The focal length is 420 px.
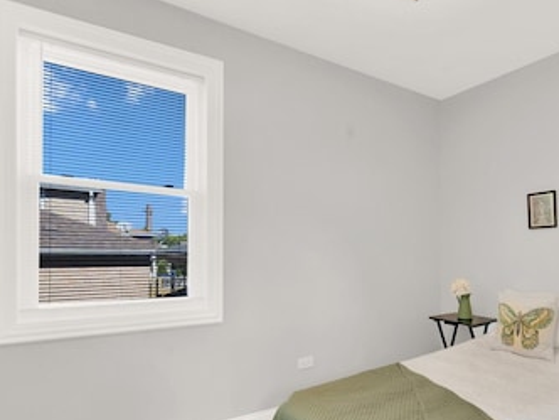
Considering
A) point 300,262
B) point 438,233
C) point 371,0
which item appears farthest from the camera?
point 438,233

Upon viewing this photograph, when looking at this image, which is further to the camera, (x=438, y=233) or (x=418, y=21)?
(x=438, y=233)

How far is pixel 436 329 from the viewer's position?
3.73 metres

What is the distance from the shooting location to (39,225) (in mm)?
2675

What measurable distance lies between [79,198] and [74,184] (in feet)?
0.27

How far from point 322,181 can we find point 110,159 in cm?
143

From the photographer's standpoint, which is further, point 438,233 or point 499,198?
point 438,233

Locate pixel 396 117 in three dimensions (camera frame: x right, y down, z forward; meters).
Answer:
(1.11, -0.84, 3.79)

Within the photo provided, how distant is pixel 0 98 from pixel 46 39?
43cm

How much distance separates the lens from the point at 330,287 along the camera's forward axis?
10.9ft

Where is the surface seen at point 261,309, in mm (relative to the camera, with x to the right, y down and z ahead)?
(-93, 732, 3063)

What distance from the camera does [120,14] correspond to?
2879 millimetres

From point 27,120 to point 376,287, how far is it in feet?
8.48

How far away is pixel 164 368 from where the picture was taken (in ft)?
9.06

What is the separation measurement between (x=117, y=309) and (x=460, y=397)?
207 cm

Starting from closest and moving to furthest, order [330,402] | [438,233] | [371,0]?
[330,402], [371,0], [438,233]

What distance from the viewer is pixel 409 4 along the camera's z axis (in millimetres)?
2587

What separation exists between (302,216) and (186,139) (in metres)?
0.95

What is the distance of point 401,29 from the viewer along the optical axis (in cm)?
288

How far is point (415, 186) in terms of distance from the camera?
3828 mm

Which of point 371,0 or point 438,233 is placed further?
point 438,233

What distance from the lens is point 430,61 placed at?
3.29m

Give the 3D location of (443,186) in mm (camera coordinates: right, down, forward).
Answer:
(1643, -233, 3902)
